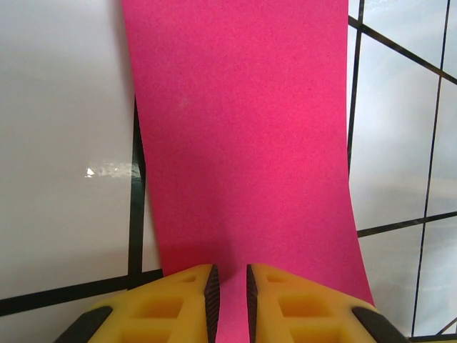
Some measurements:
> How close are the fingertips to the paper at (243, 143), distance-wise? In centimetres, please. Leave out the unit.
4.5
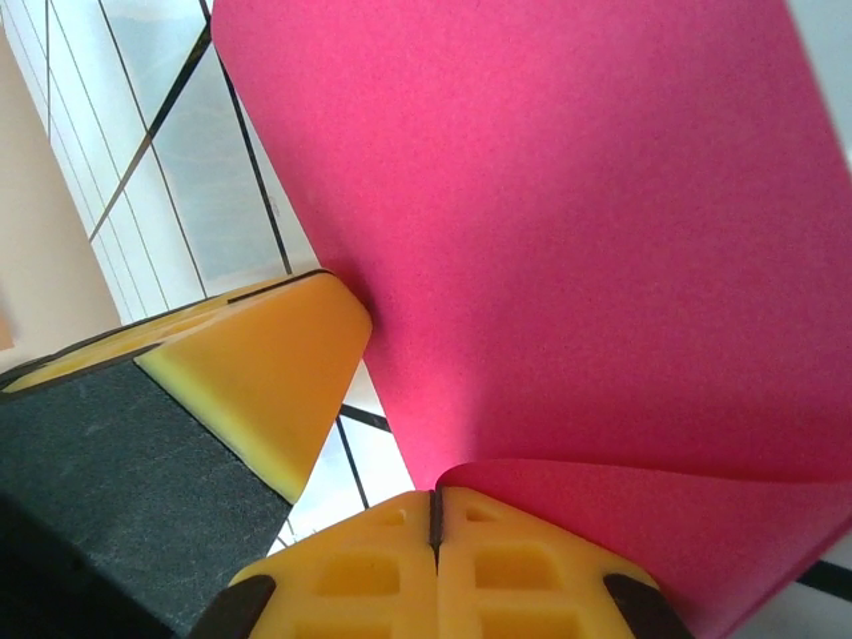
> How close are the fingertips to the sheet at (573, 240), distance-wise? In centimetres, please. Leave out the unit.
5.5
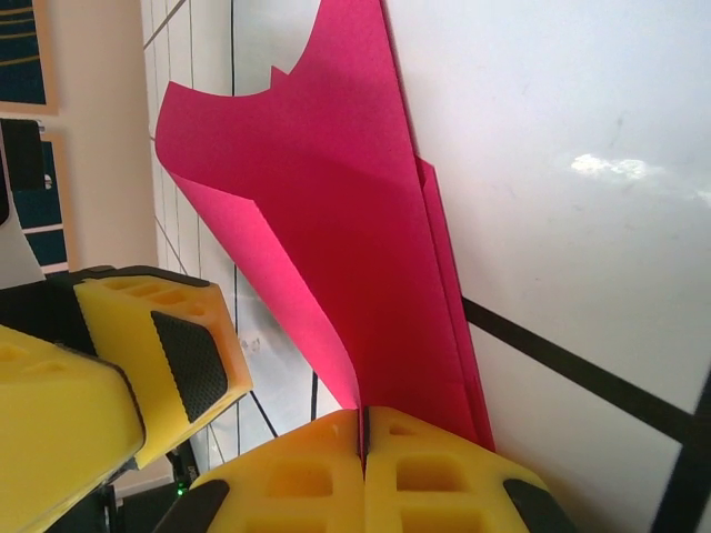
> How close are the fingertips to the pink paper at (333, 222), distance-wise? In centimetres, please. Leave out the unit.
4.9
